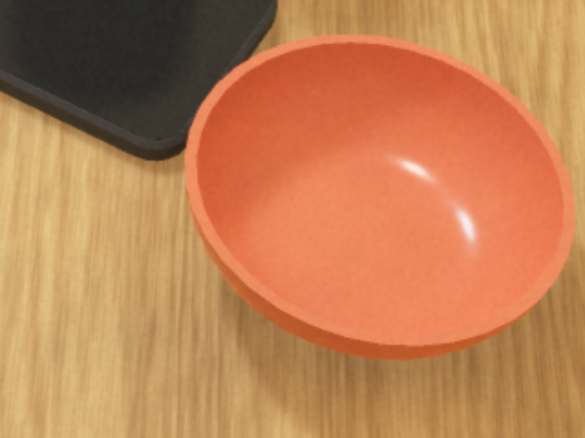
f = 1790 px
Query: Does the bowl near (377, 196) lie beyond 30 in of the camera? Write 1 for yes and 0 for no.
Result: 0
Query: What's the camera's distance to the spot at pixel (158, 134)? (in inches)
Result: 19.1 in
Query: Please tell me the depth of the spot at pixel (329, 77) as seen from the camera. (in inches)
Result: 19.4 in
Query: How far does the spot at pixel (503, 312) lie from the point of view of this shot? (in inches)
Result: 17.3 in
